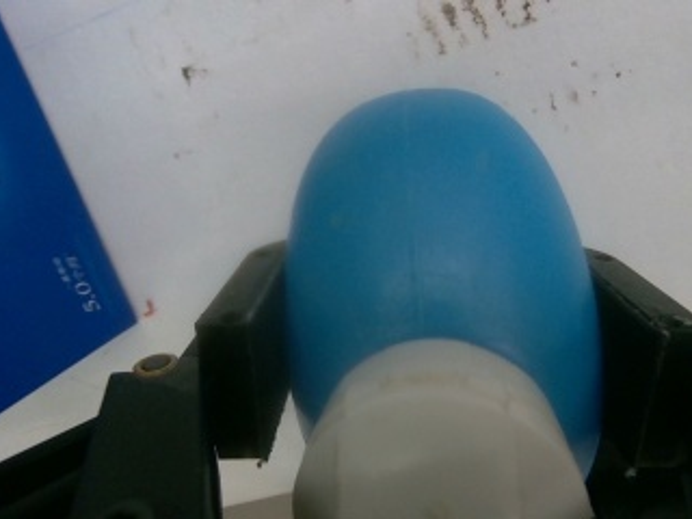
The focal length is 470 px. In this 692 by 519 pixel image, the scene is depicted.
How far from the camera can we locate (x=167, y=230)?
0.272m

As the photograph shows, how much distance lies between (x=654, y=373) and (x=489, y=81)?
0.189 metres

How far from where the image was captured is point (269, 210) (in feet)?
0.854

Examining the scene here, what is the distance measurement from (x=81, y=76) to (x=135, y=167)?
0.052m

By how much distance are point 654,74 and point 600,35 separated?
0.106 ft

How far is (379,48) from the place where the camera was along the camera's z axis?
0.754 ft

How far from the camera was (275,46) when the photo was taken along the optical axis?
237mm

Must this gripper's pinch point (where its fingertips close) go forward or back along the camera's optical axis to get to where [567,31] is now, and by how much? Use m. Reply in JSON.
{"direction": "forward", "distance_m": 0.102}

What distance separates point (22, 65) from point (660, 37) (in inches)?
12.66

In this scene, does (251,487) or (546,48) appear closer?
(546,48)

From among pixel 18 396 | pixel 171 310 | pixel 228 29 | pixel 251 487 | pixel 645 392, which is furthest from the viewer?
pixel 251 487

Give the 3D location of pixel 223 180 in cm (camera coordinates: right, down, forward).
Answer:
(-6.6, -4.3, 26.0)

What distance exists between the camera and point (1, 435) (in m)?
0.329

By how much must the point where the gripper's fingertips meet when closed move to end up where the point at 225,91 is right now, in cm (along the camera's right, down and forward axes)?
(-8.0, -9.4, 13.4)

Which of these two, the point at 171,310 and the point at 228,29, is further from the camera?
the point at 171,310

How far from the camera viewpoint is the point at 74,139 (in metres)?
0.266

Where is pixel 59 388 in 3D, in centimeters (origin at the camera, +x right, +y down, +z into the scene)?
(-18.3, 8.3, 31.3)

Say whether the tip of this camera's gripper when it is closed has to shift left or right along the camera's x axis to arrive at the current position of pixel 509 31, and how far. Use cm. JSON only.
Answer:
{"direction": "right", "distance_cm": 6.0}

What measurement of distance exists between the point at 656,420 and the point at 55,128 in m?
0.300

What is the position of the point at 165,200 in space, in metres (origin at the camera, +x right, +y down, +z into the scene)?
(-0.099, -0.033, 0.268)

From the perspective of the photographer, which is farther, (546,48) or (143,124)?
(143,124)

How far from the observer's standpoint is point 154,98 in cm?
25.3

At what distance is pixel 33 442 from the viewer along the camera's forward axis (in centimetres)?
32.7

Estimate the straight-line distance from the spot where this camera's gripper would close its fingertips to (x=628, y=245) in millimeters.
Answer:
180

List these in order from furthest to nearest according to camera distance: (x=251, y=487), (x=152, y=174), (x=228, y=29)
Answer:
1. (x=251, y=487)
2. (x=152, y=174)
3. (x=228, y=29)

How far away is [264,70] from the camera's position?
241 mm

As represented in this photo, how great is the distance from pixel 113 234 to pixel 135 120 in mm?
66
